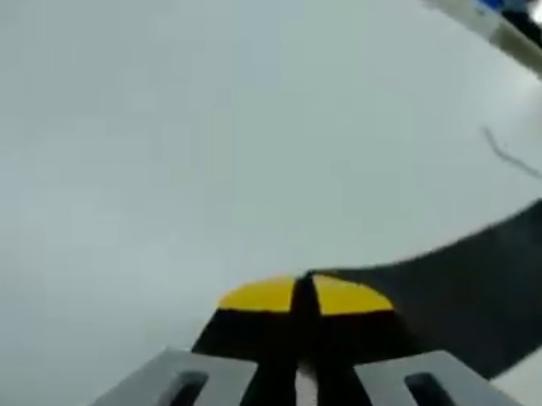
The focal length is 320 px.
(1) Give me the range from the camera to the spot at pixel (x=91, y=248). In centimetres, please. Roughly is fine. Tell me briefly.
Solution: 14 cm.
(2) what is distance of the spot at pixel (x=337, y=59) to the camera
In centimetres, please. Roughly is fine. Tell me briefly.
Solution: Estimated at 30 cm.
(3) Please verify whether the lens is less than 300 cm from the spot at pixel (x=523, y=35).
Solution: yes
(4) Estimate the camera's range to the spot at pixel (x=139, y=172). In centimetres, please. Roughly is fine. Tell me briefly.
Solution: Somewhere near 17 cm.
(5) Does the spot at pixel (x=520, y=124) lie farther from the camera than the spot at pixel (x=378, y=157)?
Solution: yes
(6) Where along the depth axis is the spot at pixel (x=85, y=344), counting from the camera? In centimetres, please. Roughly is fine. Tell me briefly.
Solution: About 12 cm.
(7) What's the as-the-crow-flies distance from the spot at pixel (x=91, y=248) to the spot at pixel (x=139, y=172)? In centimetres, please. Roughly is fine. Tell me briefly.
Solution: Approximately 5 cm.
